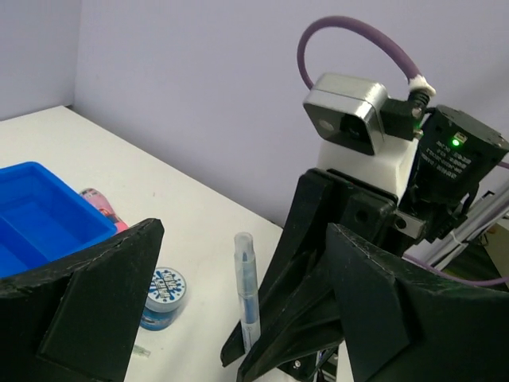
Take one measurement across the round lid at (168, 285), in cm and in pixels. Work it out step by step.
Physical span: about 6.2 cm
Endpoints: (161, 312), (173, 270)
Span in the image = sqrt((173 - 161)^2 + (312 - 270)^2) = 44 px
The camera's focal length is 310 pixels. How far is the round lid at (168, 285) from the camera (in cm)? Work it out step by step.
Depth = focal length * physical span / span in the image = 310 * 6.2 / 44 = 43.7 cm
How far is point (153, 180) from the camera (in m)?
0.72
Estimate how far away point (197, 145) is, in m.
0.78
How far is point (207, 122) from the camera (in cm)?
74.6
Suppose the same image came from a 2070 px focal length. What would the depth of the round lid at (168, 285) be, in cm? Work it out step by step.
Depth = focal length * physical span / span in the image = 2070 * 6.2 / 44 = 291.7 cm
